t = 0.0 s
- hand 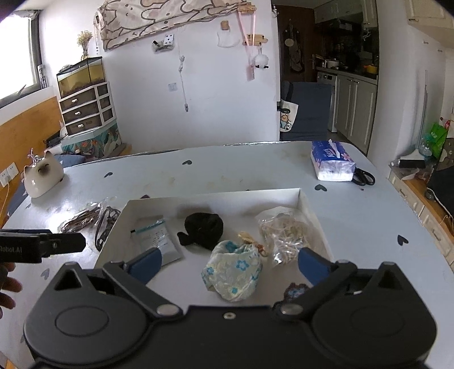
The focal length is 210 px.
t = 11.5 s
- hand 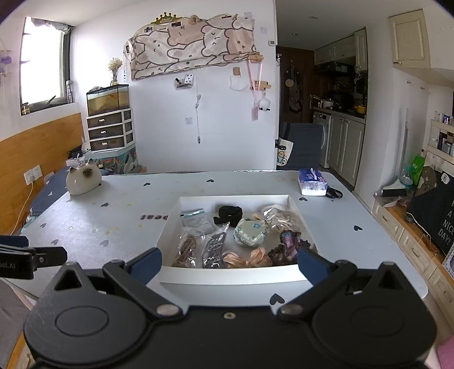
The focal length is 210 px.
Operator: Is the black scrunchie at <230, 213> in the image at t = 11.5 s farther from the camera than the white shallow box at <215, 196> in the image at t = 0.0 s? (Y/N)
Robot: Y
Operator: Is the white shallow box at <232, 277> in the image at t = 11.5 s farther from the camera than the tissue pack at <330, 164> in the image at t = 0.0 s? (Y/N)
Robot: N
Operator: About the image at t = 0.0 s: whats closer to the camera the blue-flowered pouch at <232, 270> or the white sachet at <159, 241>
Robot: The blue-flowered pouch
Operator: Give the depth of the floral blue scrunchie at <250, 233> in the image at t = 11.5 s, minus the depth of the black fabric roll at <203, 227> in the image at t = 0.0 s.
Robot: 12.7 cm
